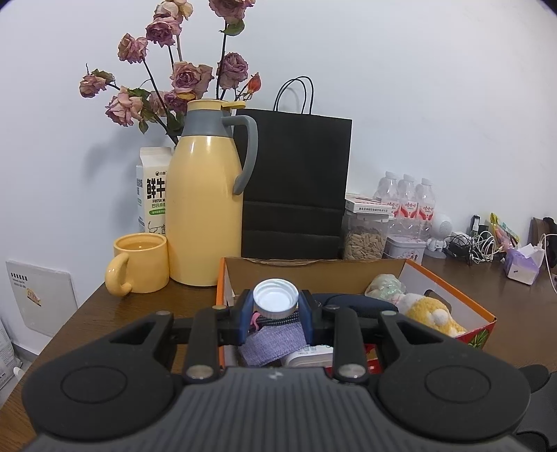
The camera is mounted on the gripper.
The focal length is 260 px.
Question: Would you say the surface at [91, 336] is behind the surface at [468, 239], depth-wise, from the camera's view?
Answer: nope

Question: does the surface at [256, 49] sit closer to the lens than the surface at [180, 316] does
Answer: nope

Question: Give me the direct distance from the surface at [322, 353] to the surface at [399, 186].
Answer: 0.592 metres

Question: depth check: the surface at [399, 186] vs the surface at [322, 353], which is farther
Answer: the surface at [399, 186]

Question: Find the distance between the surface at [478, 300] and the camera.
Answer: 0.420 metres

